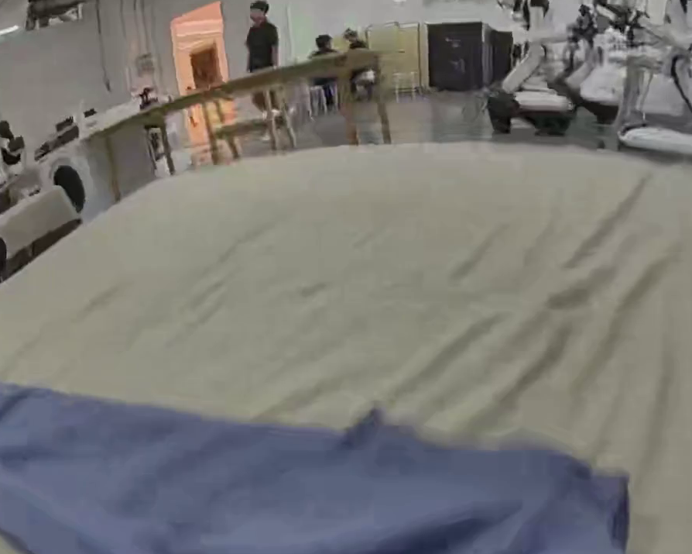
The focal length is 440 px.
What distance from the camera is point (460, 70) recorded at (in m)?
7.45

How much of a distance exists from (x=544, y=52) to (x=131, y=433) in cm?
392.9

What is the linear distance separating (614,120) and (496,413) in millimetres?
4876

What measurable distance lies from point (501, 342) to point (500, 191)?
0.40 meters

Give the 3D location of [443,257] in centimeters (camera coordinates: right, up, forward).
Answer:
(10.4, 2.2, 47.5)

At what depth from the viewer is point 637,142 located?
197.8cm

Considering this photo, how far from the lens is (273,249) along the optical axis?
23.28 inches

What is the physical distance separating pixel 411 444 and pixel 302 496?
7.7cm

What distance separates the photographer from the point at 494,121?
355.5cm

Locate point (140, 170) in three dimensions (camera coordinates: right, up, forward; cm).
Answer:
(-142.9, 77.5, 288.5)

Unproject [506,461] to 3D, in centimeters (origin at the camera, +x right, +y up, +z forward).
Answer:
(8.6, -10.0, 21.4)

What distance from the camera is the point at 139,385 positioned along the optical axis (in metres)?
0.38

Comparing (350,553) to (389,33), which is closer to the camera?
(350,553)

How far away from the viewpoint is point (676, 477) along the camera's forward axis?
180 mm

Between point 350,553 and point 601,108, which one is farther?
point 601,108

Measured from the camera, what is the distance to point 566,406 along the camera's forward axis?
0.821ft

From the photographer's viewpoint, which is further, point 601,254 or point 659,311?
point 601,254

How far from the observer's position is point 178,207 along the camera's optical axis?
1.01m

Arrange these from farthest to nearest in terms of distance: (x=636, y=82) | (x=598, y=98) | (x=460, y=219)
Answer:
(x=598, y=98) > (x=636, y=82) > (x=460, y=219)

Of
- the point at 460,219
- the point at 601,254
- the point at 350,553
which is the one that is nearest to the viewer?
the point at 350,553

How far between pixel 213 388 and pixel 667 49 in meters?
2.61

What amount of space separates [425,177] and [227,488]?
26.37 inches

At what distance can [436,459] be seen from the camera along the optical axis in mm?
228
